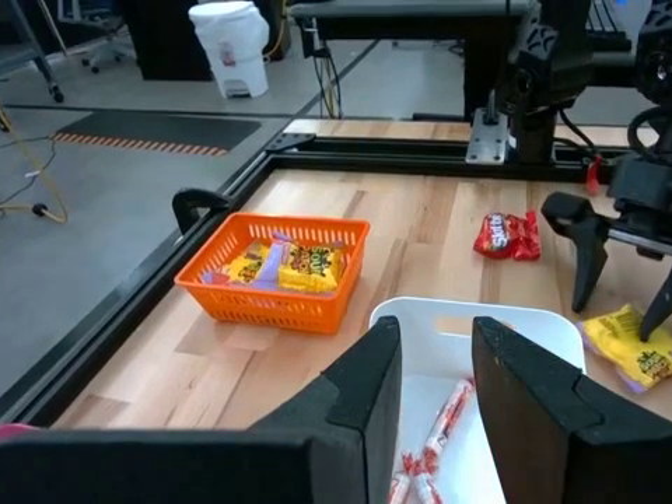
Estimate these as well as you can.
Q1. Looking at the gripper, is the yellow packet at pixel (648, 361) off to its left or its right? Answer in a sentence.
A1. In the photo, the yellow packet at pixel (648, 361) is found to the right of the gripper.

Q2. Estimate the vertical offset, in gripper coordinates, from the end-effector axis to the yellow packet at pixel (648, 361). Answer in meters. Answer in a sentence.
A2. The up/down move of the end effector in its own frame that lines it up with the yellow packet at pixel (648, 361) is 0.140 m down.

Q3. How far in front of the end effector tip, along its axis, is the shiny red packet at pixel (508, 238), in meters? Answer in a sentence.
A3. For the fingertips to be even with the shiny red packet at pixel (508, 238), the arm must advance 0.352 m.

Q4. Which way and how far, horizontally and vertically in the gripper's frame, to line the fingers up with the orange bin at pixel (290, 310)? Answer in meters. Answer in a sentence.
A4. To line the gripper up with the orange bin at pixel (290, 310) in its own frame, it should move 0.102 m left and 0.121 m down.

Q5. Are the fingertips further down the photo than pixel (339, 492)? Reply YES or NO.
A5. NO.

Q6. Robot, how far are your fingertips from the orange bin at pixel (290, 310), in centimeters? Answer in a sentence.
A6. The straight-line distance between the gripper tips and the orange bin at pixel (290, 310) is 29.9 cm.

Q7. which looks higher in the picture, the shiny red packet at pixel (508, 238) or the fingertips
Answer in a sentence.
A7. In the picture, the shiny red packet at pixel (508, 238) appears higher than the fingertips.

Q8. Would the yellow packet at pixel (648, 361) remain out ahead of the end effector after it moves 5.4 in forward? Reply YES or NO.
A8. YES

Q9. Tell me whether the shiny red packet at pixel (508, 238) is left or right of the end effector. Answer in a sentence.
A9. To bring the tool in line with the shiny red packet at pixel (508, 238), nudge it right.

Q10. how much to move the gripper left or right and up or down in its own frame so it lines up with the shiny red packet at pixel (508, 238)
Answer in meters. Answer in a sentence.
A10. The alignment correction needed for the shiny red packet at pixel (508, 238) in the gripper frame is 0.105 m right and 0.088 m down.

